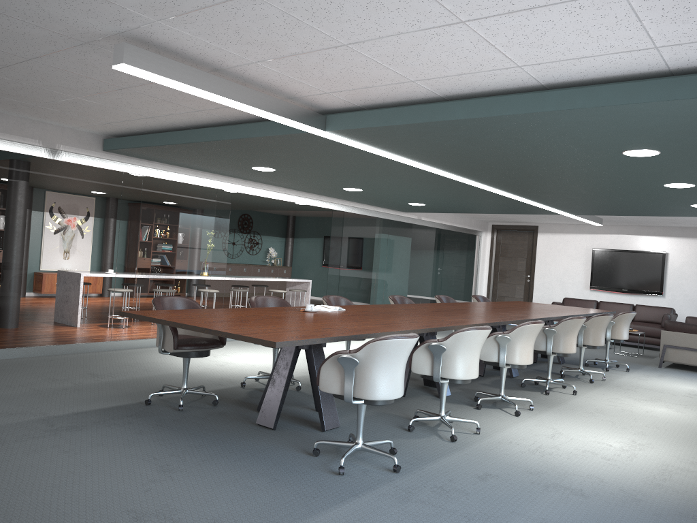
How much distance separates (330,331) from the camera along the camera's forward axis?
11.7ft

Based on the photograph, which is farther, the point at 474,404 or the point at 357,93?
the point at 474,404

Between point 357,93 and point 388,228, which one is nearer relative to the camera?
point 357,93

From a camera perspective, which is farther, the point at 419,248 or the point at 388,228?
the point at 419,248

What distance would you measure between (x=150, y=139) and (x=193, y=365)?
7.15ft

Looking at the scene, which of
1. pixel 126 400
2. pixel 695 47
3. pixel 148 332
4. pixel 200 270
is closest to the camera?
pixel 695 47

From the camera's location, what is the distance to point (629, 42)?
105 inches

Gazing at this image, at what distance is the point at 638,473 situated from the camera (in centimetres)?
360

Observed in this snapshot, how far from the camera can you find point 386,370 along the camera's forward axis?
3236 mm

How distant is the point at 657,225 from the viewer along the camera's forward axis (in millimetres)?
11171

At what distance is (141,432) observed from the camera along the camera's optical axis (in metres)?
3.67

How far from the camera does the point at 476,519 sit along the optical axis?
2764 millimetres

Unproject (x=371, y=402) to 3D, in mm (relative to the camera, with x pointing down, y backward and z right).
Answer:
(763, -3277, 127)

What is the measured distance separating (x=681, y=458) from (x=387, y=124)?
9.58 ft

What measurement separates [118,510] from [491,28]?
8.61ft

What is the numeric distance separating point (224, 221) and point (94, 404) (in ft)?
11.9

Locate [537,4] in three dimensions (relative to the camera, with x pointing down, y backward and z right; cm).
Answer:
(-101, -236, 74)

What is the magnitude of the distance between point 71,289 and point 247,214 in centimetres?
976

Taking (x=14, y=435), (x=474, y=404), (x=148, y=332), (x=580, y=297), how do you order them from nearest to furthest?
(x=14, y=435) → (x=474, y=404) → (x=148, y=332) → (x=580, y=297)

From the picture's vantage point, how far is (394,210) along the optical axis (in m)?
10.2

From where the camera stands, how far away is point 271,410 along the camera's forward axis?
155 inches

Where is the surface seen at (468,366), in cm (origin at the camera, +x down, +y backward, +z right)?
(70, -402, 80)

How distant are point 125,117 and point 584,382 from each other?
5.33 m
